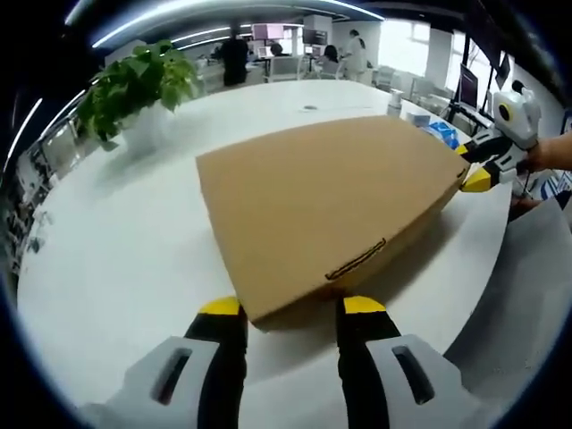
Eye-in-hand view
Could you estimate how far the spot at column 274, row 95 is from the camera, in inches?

25.7 inches.

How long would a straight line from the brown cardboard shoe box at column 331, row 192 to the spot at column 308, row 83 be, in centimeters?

100.4 centimeters.

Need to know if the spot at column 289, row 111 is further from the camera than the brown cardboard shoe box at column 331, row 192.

Yes.

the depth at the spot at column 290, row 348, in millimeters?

131 millimeters.

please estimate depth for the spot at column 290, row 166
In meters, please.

0.138 meters.

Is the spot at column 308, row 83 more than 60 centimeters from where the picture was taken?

Yes.

